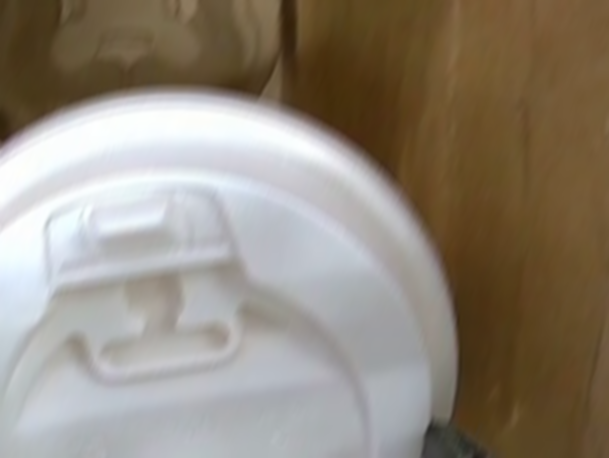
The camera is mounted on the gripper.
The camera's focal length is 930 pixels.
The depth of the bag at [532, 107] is 15 centimetres.
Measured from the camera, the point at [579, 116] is 14 centimetres away.
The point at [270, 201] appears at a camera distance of 12 centimetres.
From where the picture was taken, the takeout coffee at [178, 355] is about 13 centimetres away.
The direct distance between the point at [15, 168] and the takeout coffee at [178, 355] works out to 3 centimetres.
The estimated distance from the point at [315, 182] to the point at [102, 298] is 3 centimetres.
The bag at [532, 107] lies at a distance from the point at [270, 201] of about 5 centimetres.
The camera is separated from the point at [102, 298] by 12 centimetres.
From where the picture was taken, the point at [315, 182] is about 13 centimetres away.
